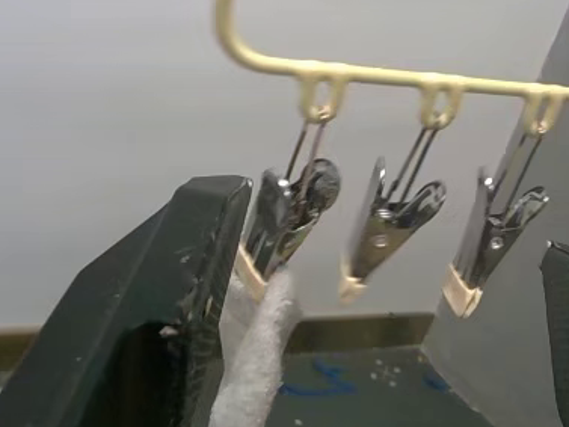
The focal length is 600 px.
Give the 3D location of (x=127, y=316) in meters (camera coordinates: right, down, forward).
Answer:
(-0.017, 0.011, 0.068)

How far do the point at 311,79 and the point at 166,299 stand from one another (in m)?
0.12

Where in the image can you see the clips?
(391,216)

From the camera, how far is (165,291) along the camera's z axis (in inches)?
2.78

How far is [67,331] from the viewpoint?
6.9cm

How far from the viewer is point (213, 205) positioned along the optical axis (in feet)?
0.28

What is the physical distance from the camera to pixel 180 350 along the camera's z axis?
0.223 ft

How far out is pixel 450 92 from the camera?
187 mm

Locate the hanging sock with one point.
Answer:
[240, 415]

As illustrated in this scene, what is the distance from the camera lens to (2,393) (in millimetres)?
68

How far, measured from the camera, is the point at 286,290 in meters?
0.15

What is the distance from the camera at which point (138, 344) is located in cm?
6.8

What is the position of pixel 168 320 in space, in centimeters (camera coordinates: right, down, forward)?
(-1.3, 1.2, 6.7)
